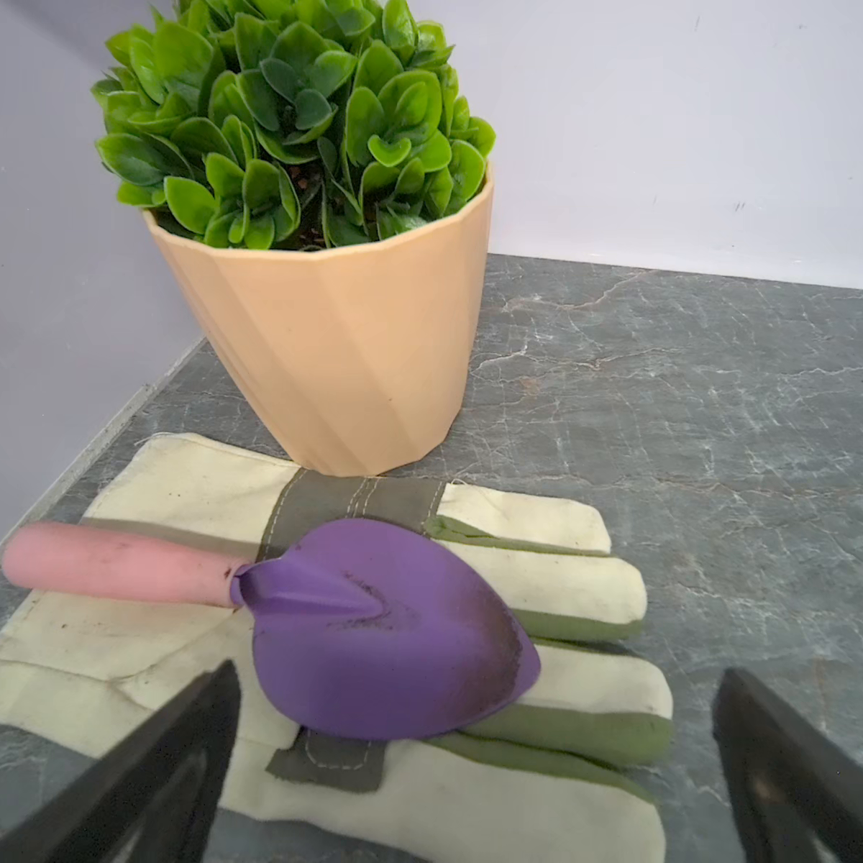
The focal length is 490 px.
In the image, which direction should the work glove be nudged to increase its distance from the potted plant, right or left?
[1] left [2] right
[2]
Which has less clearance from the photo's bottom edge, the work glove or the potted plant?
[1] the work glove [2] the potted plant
[1]
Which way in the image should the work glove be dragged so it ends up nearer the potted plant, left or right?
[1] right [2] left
[2]
